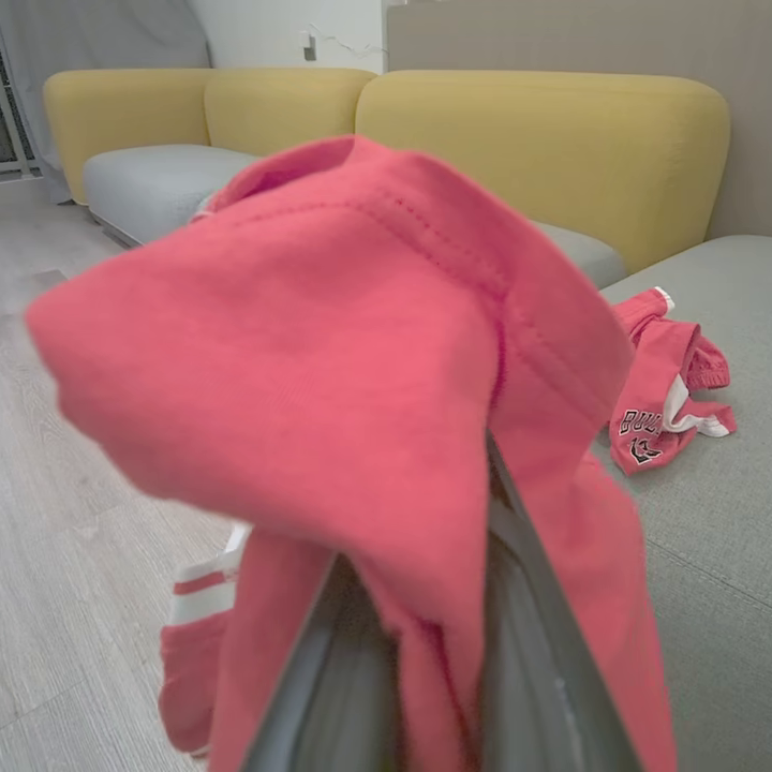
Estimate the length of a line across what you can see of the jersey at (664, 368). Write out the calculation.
True size ≈ 17.0 cm
Endpoints: (654, 287), (676, 456)
Apparent size = √((676 - 654)² + (456 - 287)²) = 170 px
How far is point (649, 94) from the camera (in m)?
1.18
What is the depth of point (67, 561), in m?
0.82
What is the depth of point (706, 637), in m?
0.41
